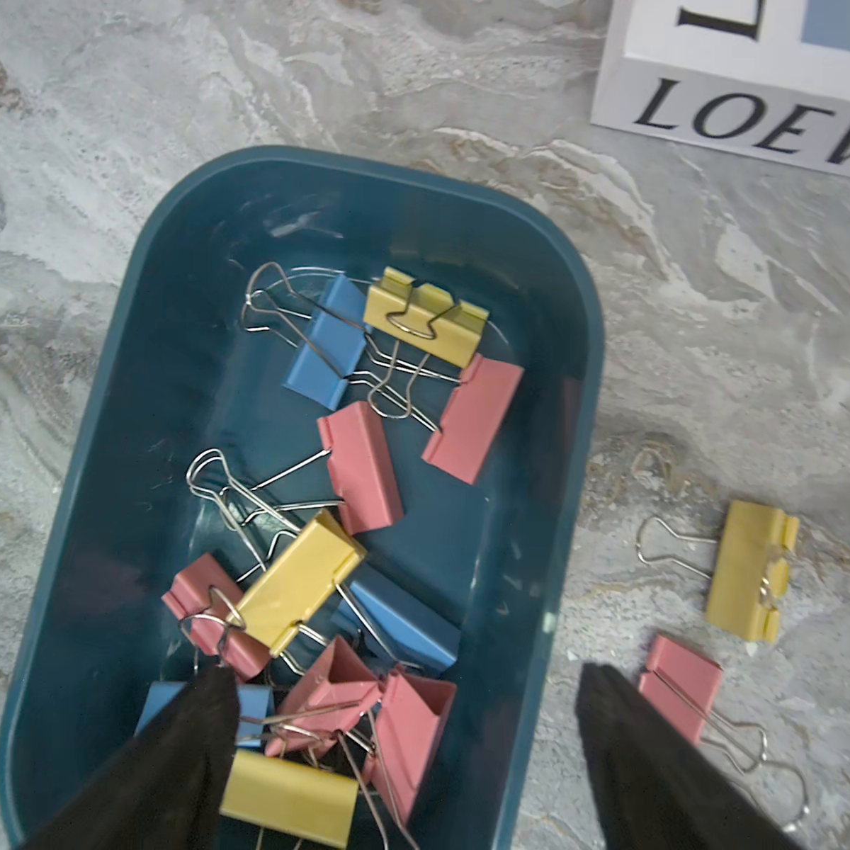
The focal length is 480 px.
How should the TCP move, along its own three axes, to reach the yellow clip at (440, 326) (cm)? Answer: right by 1.1, up by 3.1, forward by 13.3
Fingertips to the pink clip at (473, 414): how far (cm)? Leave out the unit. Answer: 12.4
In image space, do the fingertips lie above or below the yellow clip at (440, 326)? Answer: below
